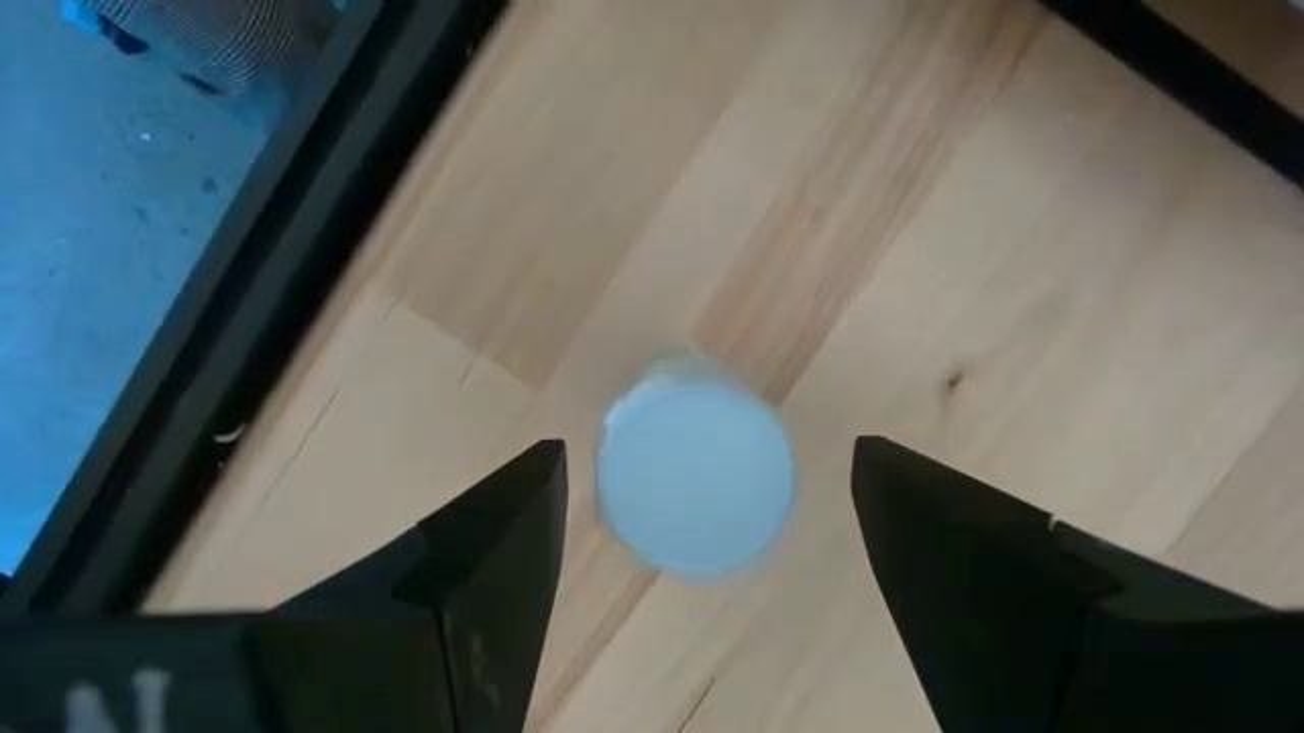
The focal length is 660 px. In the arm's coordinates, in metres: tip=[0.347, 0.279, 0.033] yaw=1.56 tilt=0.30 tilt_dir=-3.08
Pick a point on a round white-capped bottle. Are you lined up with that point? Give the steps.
Round white-capped bottle: at (695, 467)
Spot straight below the gripper: (716, 468)
Offset right in the picture ≈ -0.005 m
Offset up in the picture ≈ 0.006 m
Picture right, in the arm's axes = (cos(yaw), sin(yaw)) = (cos(1.56), sin(1.56)) = (0.011, 1.000)
Picture up, in the arm's axes = (-sin(yaw), cos(yaw)) = (-1.000, 0.011)
Move = offset right · picture right + offset up · picture up = -0.005 · (0.011, 1.000) + 0.006 · (-1.000, 0.011) = (-0.006, -0.005) m
Goal = tip + move = (0.347, 0.279) + (-0.006, -0.005) = (0.341, 0.274) m
Distance to move = √((-0.006)² + (-0.005)²) = 0.008 m
Lined up (within 0.02 m)? 0.008 < 0.02, so yes
